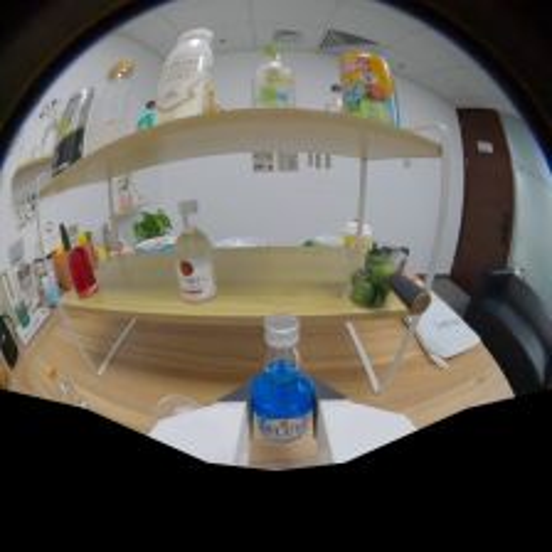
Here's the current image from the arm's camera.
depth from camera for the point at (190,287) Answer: 19.2 cm
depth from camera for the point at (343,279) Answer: 25.4 cm
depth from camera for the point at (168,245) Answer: 57.7 cm
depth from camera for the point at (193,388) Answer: 27.9 cm
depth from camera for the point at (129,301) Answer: 20.1 cm
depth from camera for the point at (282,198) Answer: 188.8 cm
